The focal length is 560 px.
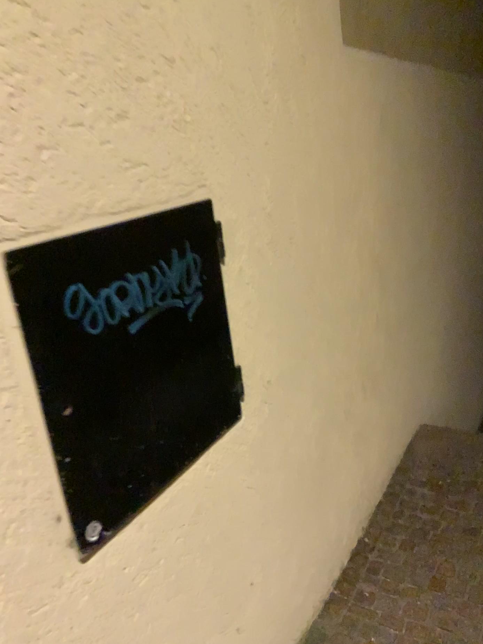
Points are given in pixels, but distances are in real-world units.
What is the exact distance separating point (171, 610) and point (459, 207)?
308 cm

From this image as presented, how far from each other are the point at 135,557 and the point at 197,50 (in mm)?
982

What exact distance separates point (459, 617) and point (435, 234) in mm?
1956

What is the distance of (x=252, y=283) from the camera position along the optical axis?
1.35 metres

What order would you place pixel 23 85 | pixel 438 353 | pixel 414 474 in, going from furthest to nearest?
1. pixel 438 353
2. pixel 414 474
3. pixel 23 85

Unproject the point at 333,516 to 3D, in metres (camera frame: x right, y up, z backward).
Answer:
(0.31, -0.65, -1.87)

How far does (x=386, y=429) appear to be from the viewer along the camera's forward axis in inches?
92.1

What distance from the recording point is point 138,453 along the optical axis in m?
1.01

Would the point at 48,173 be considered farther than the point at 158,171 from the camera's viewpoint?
No

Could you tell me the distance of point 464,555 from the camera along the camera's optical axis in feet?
6.28

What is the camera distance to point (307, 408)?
1619 mm

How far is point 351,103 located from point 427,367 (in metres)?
1.58

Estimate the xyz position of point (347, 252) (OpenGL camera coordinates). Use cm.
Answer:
(35, 23, -187)

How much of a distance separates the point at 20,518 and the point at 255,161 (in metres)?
0.92

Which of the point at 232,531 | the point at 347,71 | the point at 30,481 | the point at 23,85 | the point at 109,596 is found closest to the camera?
the point at 23,85

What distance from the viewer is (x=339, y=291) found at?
182cm

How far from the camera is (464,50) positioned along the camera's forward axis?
149 inches

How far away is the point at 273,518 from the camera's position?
1494 millimetres

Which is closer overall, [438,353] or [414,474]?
[414,474]

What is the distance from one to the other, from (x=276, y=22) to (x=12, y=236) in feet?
3.21

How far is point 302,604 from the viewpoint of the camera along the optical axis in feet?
5.49

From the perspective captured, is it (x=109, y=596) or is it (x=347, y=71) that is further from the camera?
(x=347, y=71)

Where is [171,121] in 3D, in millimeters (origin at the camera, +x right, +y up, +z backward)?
(-131, 378, -1047)
